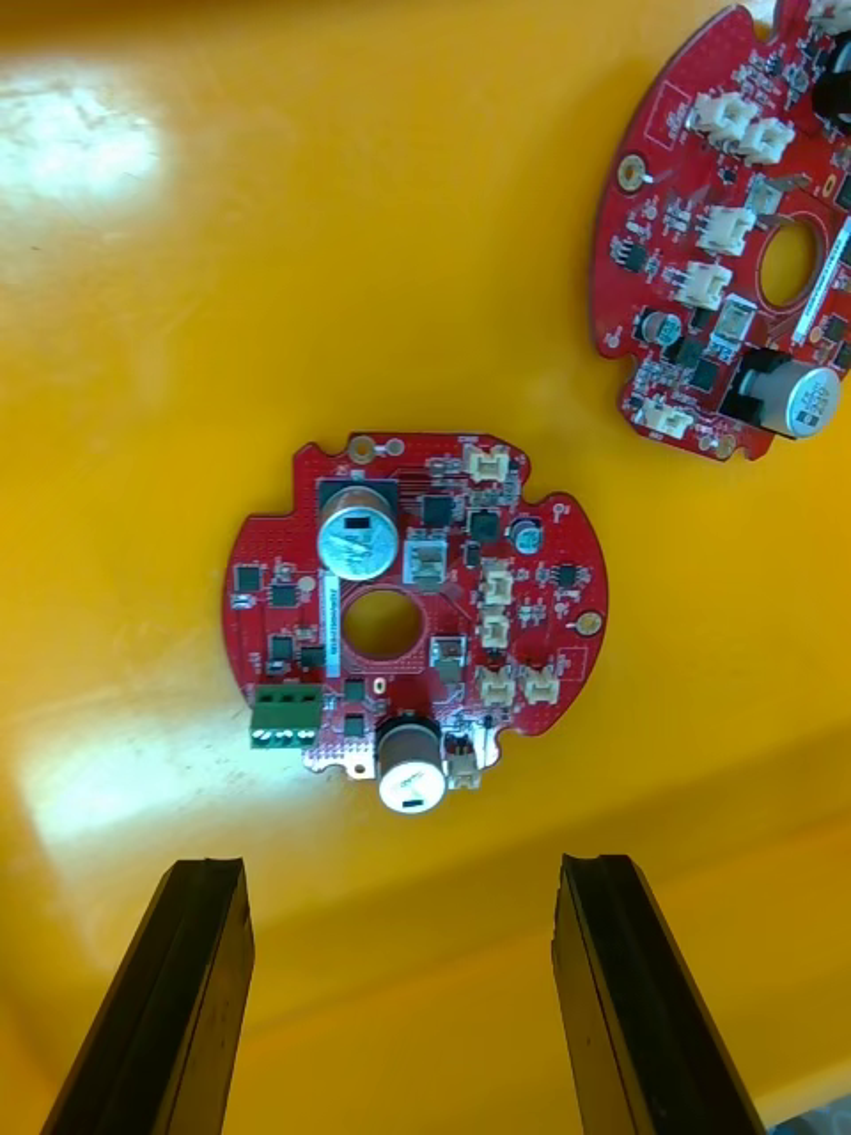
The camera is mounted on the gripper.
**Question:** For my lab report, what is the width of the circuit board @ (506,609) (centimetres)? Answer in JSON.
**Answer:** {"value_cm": 9.2}

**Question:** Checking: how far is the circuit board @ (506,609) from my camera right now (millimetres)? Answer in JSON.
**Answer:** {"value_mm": 165}

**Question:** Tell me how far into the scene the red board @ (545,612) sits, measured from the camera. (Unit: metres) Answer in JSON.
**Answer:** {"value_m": 0.167}

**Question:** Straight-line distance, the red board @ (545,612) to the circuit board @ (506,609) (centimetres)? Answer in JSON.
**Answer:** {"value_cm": 1.0}

